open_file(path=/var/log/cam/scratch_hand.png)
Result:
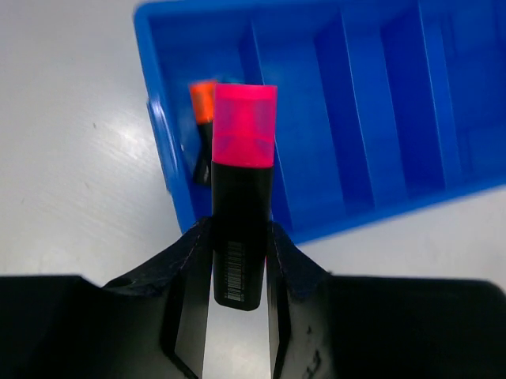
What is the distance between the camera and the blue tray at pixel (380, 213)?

That's 26.5 cm.

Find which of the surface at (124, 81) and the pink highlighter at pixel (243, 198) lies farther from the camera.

Looks like the surface at (124, 81).

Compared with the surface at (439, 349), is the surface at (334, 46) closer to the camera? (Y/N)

N

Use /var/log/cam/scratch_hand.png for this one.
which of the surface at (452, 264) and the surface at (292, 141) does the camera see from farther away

The surface at (452, 264).

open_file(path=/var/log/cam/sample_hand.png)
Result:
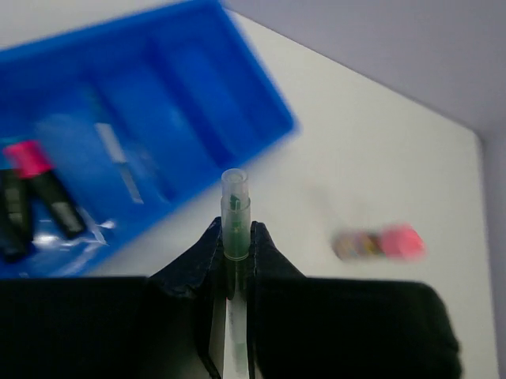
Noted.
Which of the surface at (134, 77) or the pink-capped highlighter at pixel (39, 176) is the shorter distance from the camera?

The pink-capped highlighter at pixel (39, 176), I think.

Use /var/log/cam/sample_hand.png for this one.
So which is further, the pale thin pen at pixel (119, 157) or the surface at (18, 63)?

The pale thin pen at pixel (119, 157) is further away.

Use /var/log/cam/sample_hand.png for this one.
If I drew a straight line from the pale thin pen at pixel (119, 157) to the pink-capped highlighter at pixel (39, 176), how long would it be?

roughly 8.4 cm

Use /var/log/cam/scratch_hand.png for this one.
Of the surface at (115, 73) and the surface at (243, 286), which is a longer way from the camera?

The farther one is the surface at (115, 73).

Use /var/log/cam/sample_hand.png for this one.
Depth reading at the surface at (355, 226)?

It's roughly 51.4 cm from the lens.

